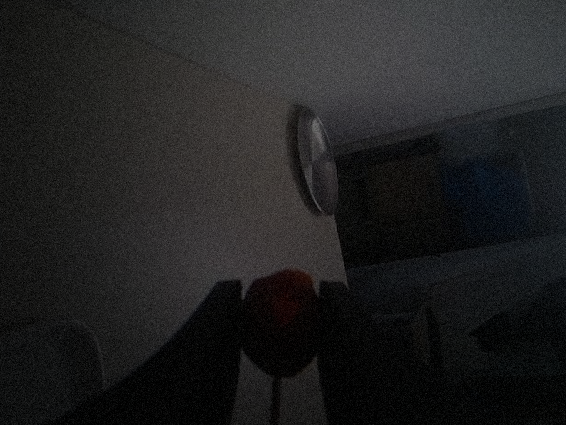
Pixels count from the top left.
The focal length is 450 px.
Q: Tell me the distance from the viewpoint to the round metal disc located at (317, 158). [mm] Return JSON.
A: {"estimate_mm": 874}
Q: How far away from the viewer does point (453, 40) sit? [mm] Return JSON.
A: {"estimate_mm": 647}
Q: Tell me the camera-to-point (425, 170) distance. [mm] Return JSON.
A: {"estimate_mm": 3684}
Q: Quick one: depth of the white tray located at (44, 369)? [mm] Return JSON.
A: {"estimate_mm": 271}
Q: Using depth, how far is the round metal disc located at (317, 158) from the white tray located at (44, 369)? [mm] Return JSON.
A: {"estimate_mm": 668}
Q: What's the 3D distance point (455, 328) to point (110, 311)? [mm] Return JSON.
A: {"estimate_mm": 1997}
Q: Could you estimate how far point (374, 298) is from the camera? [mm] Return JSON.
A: {"estimate_mm": 2240}
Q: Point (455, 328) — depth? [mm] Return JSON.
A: {"estimate_mm": 2058}
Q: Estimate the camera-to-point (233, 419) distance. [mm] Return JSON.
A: {"estimate_mm": 449}
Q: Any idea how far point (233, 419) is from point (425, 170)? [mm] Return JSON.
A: {"estimate_mm": 3498}
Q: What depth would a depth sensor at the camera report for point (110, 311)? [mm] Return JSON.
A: {"estimate_mm": 329}
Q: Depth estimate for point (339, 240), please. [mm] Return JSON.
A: {"estimate_mm": 914}
